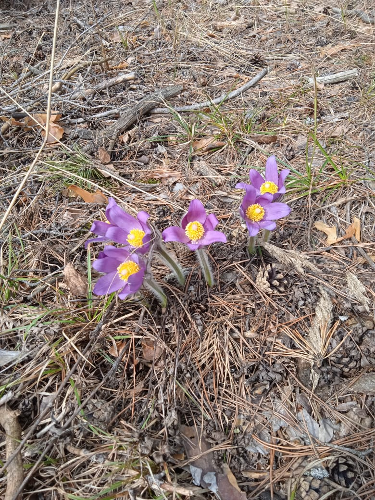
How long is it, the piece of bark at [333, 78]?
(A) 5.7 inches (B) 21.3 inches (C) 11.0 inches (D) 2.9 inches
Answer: D
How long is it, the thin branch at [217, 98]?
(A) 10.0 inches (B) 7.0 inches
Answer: B
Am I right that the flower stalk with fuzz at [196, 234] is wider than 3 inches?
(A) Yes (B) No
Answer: B
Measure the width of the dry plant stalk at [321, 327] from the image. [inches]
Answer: 0.6 inches
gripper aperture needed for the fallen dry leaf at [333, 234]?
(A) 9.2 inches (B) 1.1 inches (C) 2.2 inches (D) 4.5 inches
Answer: B
